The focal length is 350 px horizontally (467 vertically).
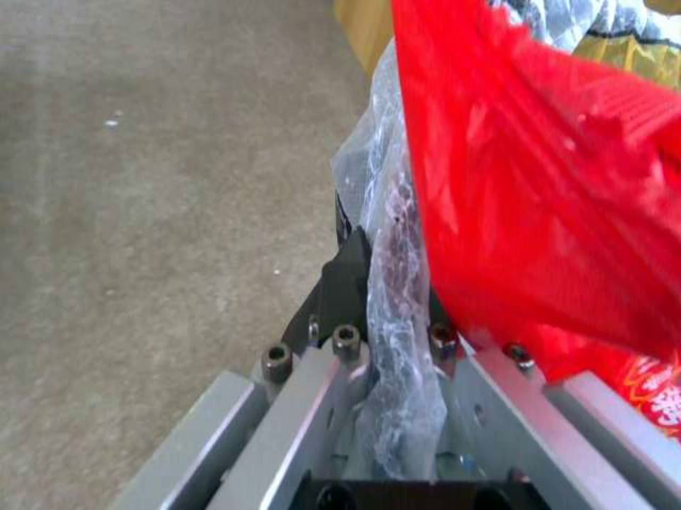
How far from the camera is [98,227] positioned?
41.2 centimetres

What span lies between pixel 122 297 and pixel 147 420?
0.113m

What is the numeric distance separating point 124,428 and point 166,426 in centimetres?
3.6

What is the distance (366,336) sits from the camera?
0.105 meters

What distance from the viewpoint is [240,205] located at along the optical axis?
0.490 metres

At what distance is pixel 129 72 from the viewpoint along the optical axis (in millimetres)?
548

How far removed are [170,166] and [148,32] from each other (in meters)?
0.254

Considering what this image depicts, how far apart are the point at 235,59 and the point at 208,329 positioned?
16.58 inches

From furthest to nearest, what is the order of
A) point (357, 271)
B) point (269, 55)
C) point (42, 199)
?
point (269, 55) → point (42, 199) → point (357, 271)

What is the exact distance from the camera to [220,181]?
0.499 m

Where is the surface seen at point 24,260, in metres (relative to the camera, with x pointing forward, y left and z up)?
(0.375, 0.345, -0.004)

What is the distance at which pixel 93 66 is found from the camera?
1.759 feet

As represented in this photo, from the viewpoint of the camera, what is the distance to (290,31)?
29.02 inches

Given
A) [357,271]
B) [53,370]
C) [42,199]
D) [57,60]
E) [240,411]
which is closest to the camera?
[240,411]

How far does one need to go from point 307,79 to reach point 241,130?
184 mm

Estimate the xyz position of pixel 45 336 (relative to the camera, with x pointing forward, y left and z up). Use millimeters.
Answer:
(343, 296, -61)

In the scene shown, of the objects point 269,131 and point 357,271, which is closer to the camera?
point 357,271

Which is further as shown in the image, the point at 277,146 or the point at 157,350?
the point at 277,146

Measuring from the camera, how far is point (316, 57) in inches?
28.37

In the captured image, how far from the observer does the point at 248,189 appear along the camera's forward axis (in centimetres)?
50.7

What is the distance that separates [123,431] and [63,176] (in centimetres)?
27.2

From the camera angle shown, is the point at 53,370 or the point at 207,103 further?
the point at 207,103

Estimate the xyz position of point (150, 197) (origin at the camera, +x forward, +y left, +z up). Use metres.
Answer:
(0.452, 0.248, 0.058)
